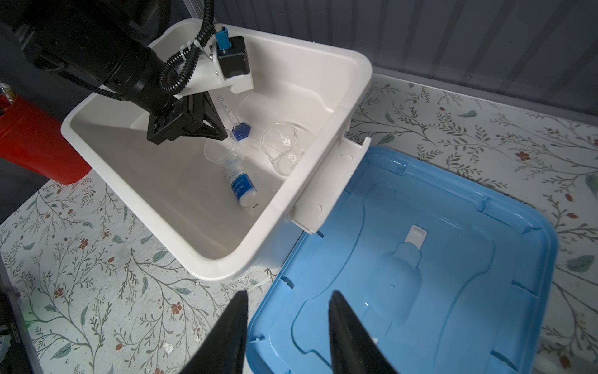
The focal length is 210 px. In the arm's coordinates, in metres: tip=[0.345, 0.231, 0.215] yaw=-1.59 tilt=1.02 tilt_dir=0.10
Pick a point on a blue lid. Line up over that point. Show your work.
Blue lid: pixel (447, 301)
Spot straight below the gripper: (317, 311)
Error right in the picture ~ 0.150 m
Error up in the picture ~ 0.007 m
Picture right, in the arm's axes = (cos(yaw), sin(yaw)) = (cos(-1.59), sin(-1.59)) = (-0.019, -1.000)
Picture up, in the arm's axes = (-sin(yaw), cos(yaw)) = (1.000, -0.019)
Move = error right * picture right + error up * picture up = 0.150 * (-0.019, -1.000) + 0.007 * (1.000, -0.019) = (0.004, -0.150) m
Target = tip + move = (0.345, 0.231) + (0.004, -0.150) = (0.349, 0.081) m
Length of the move = sqrt(0.004**2 + (-0.150)**2) = 0.150 m
Lined up before the move (within 0.02 m)? 0.150 >= 0.02, so no
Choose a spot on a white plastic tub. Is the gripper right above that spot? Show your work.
White plastic tub: pixel (310, 78)
Spot straight below the gripper: (317, 311)
Error right in the picture ~ 0.022 m (measured in the arm's xy plane; from this camera angle, the point appears left of the landing spot)
Error up in the picture ~ 0.230 m
Picture right, in the arm's axes = (cos(yaw), sin(yaw)) = (cos(-1.59), sin(-1.59)) = (-0.019, -1.000)
Picture up, in the arm's axes = (-sin(yaw), cos(yaw)) = (1.000, -0.019)
Move = error right * picture right + error up * picture up = 0.022 * (-0.019, -1.000) + 0.230 * (1.000, -0.019) = (0.230, -0.026) m
Target = tip + move = (0.345, 0.231) + (0.230, -0.026) = (0.575, 0.205) m
Length of the move = sqrt(0.230**2 + (-0.026)**2) = 0.231 m
Lined up (within 0.02 m)? 0.231 >= 0.02, so no
